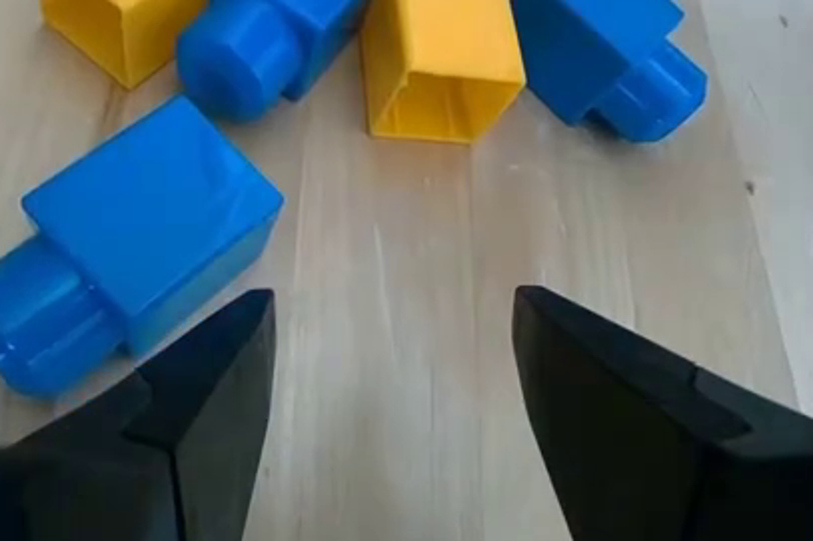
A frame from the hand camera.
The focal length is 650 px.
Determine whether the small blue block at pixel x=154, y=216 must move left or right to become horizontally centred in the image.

Right.

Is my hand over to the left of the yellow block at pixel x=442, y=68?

Yes.

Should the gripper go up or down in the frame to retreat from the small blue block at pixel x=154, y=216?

Down.

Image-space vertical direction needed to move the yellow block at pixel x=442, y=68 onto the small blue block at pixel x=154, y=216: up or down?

Down.

